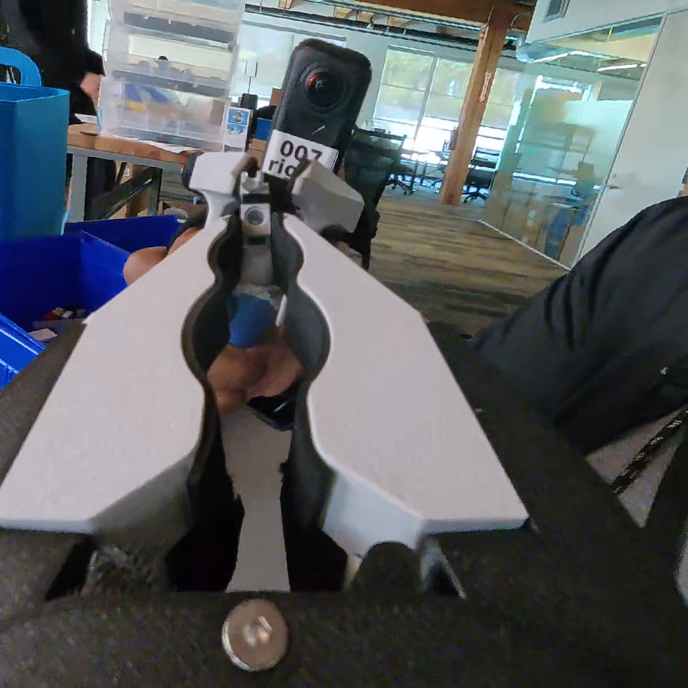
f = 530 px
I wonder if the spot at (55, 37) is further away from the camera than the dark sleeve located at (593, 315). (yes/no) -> Yes.
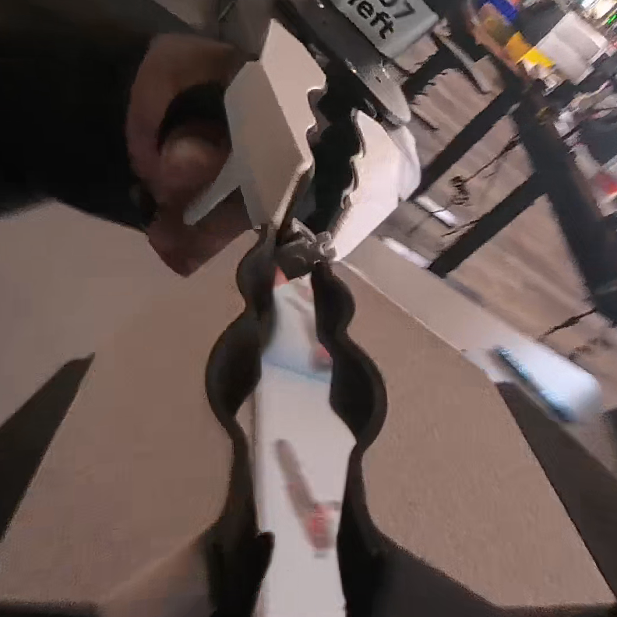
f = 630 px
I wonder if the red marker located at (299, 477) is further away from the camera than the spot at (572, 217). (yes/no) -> No.
